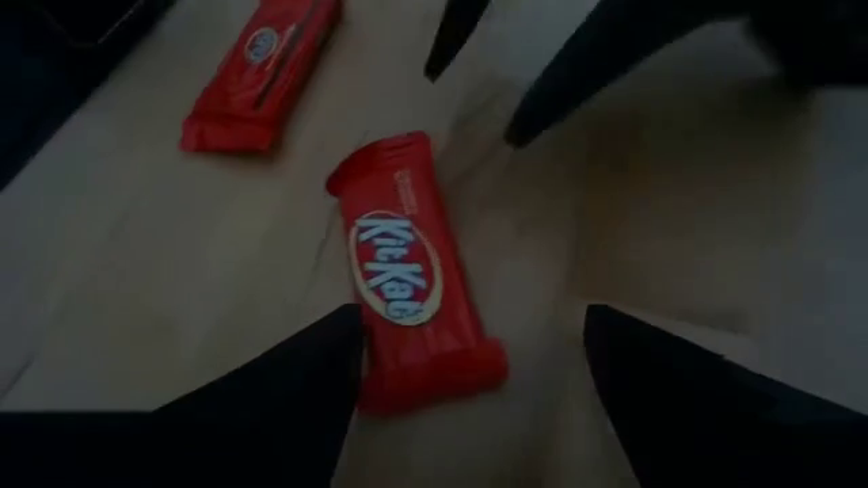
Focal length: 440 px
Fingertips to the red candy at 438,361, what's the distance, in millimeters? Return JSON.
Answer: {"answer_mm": 14}
